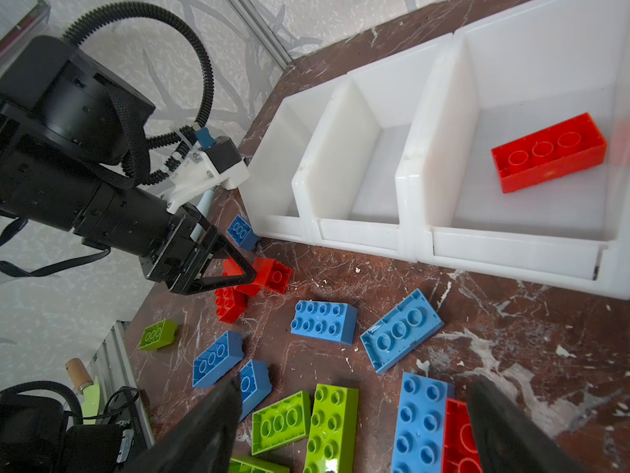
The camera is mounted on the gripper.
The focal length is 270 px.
Q: When passing the red lego located at (566,148) over to the lime green brick located at (280,421), does the object travel rightward in the photo?
A: no
Q: Numbering the items starting from the image's right edge, which gets number 1, the red lego located at (566,148) or the lime green brick located at (280,421)?
A: the red lego
Q: The blue lego located at (217,360) should sit in the middle of the final image. Trimming is not allowed, only adding canvas: which side, left or right?
A: left
Q: If the blue brick located at (409,324) were pulled directly toward the blue lego located at (217,360), would it move to the right or left in the image?
A: left
Q: Suppose a haze effect is added that grows stronger toward the bottom of the picture; which of the blue lego located at (217,360) or the red lego located at (566,148) looks hazier?
A: the blue lego
Q: Which side of the photo, bottom or top, should a crop start from so that the red lego located at (566,148) disappears before the blue brick located at (409,324)?
A: top
